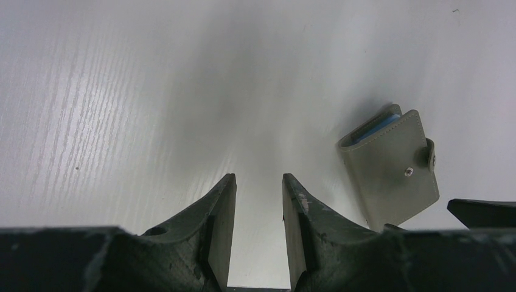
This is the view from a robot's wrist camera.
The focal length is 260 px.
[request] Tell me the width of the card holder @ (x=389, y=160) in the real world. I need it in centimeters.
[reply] 7.7cm.
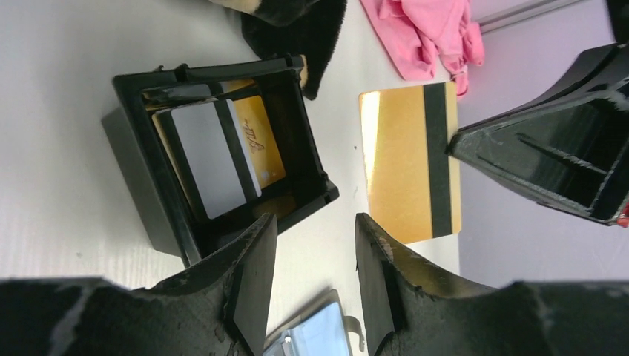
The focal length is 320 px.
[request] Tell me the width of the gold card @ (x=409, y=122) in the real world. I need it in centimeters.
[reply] 5.1cm.
